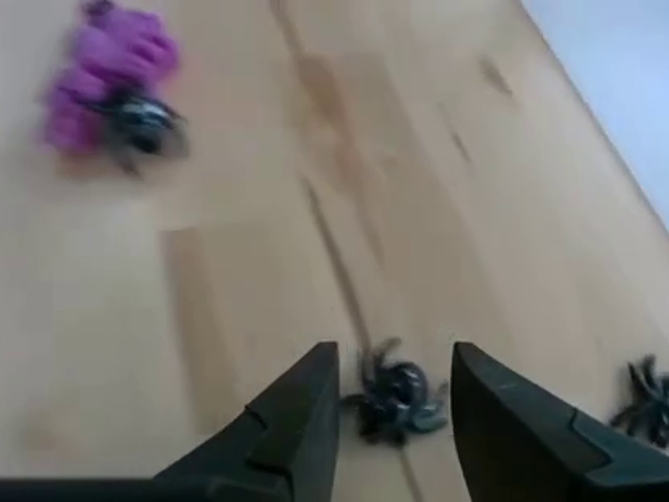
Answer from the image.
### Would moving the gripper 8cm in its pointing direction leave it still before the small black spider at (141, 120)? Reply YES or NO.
NO.

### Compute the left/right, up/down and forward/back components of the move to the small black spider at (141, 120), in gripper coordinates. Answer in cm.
Left: 7.1cm, up: 4.9cm, forward: 5.8cm.

